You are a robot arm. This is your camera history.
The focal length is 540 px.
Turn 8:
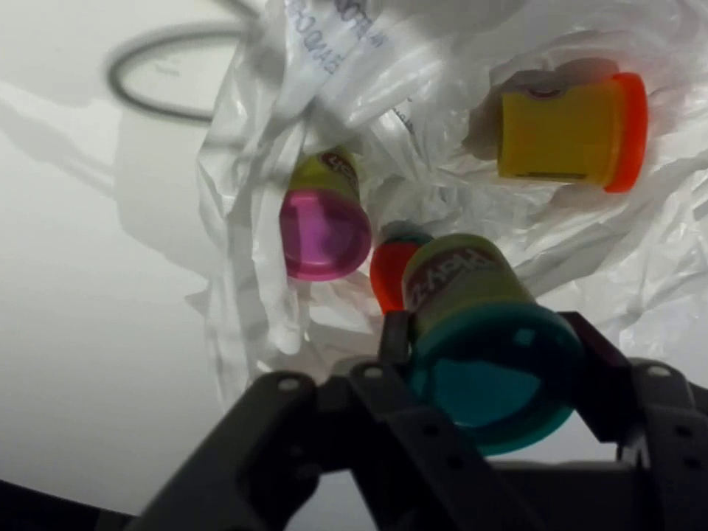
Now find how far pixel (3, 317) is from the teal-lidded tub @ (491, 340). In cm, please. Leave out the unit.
35.9
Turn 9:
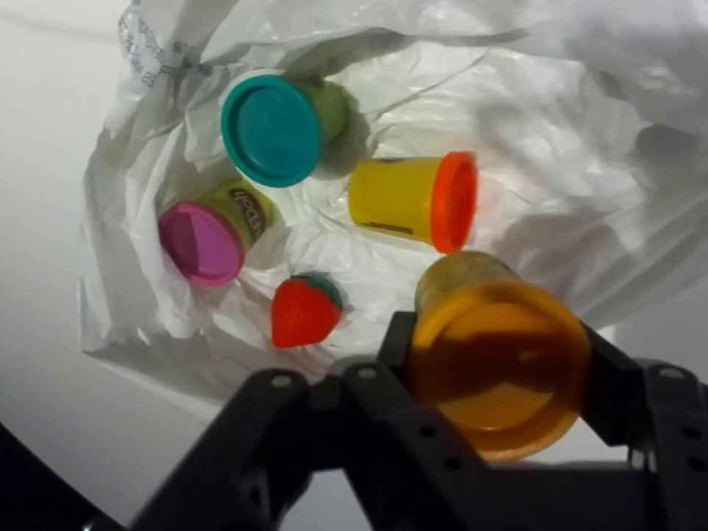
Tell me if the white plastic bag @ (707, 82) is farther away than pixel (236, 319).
Nope
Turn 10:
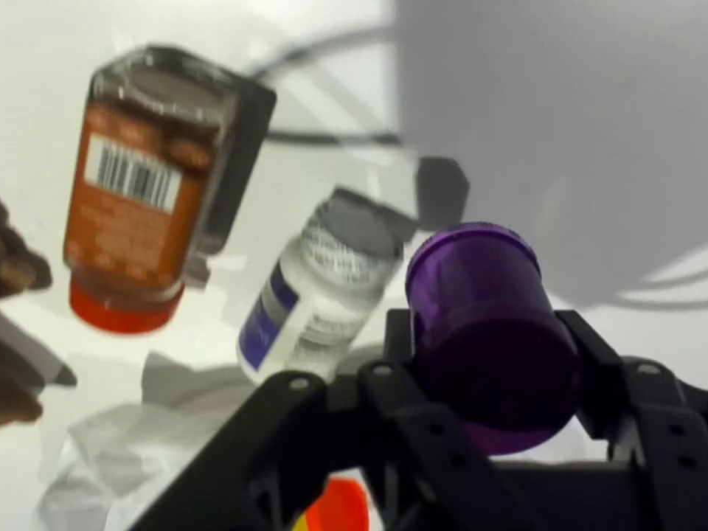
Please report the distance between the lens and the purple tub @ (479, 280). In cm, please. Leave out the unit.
14.7
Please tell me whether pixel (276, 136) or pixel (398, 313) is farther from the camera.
pixel (276, 136)
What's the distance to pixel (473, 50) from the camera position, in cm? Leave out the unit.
19.4
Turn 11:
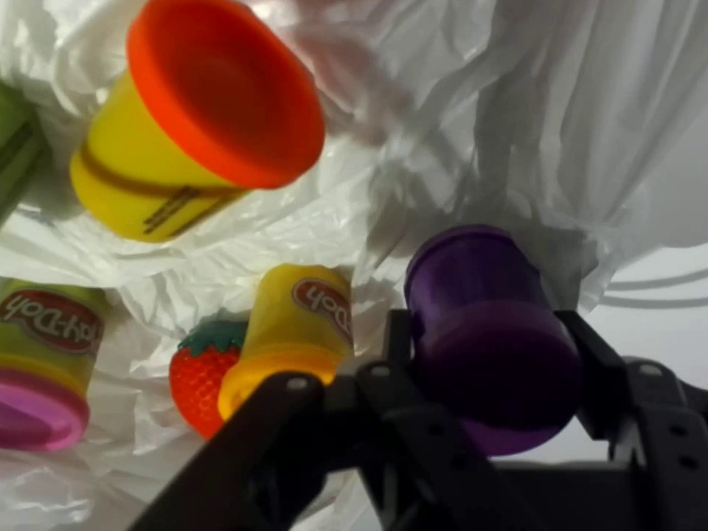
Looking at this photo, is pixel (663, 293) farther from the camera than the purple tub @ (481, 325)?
Yep
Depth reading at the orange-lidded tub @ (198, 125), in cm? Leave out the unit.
11.6
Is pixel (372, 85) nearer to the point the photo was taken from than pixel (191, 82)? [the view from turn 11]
Nope
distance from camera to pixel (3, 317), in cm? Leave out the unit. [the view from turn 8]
37.6
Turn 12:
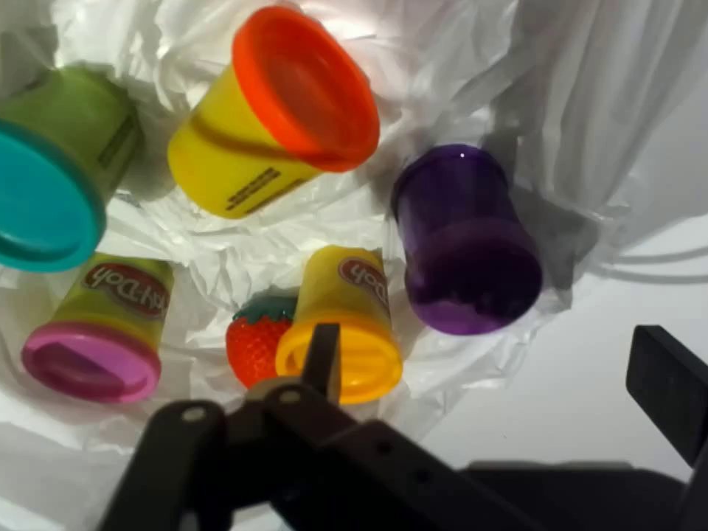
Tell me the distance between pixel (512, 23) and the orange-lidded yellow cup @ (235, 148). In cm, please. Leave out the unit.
8.9
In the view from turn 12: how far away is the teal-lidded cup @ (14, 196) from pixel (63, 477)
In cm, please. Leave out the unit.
12.3
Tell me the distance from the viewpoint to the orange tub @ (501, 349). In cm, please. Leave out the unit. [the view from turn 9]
14.2
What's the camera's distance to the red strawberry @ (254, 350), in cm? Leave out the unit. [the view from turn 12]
23.1
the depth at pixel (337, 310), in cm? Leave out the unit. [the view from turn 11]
19.2
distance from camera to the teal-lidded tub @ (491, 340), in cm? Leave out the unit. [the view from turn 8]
13.8
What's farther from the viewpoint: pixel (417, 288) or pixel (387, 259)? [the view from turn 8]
pixel (387, 259)
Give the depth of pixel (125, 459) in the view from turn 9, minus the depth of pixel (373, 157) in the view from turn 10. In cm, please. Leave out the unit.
35.9
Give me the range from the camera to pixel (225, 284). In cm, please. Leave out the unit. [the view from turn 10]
26.5
